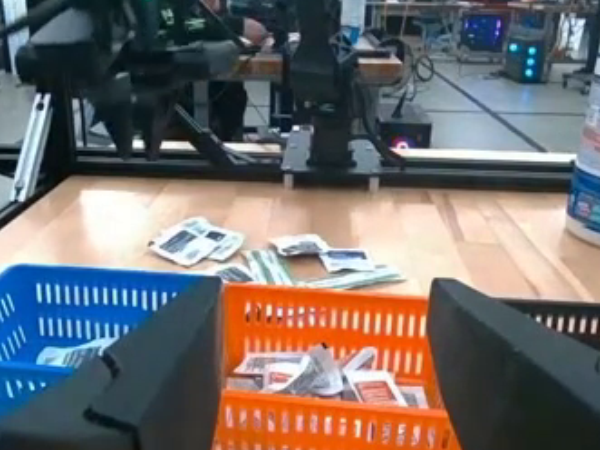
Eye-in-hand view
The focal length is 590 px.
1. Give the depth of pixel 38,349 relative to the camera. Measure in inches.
It's 15.5 inches away.
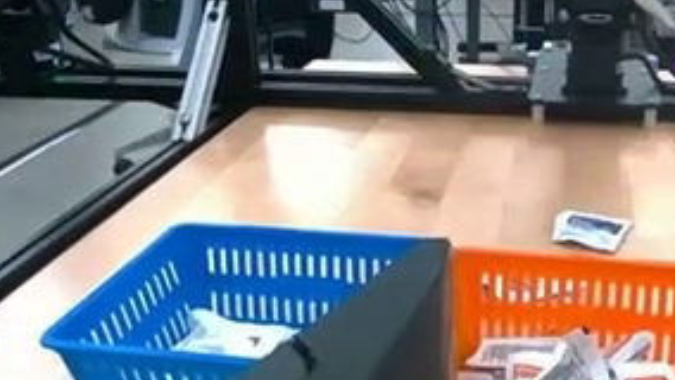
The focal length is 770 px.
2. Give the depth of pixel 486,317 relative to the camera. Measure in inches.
It's 15.5 inches away.
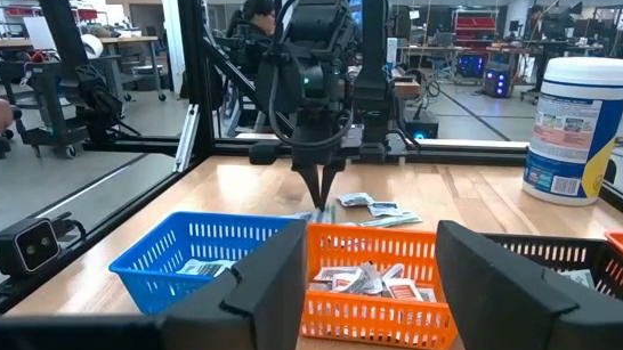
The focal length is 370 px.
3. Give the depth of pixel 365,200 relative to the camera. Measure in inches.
It's 22.7 inches away.
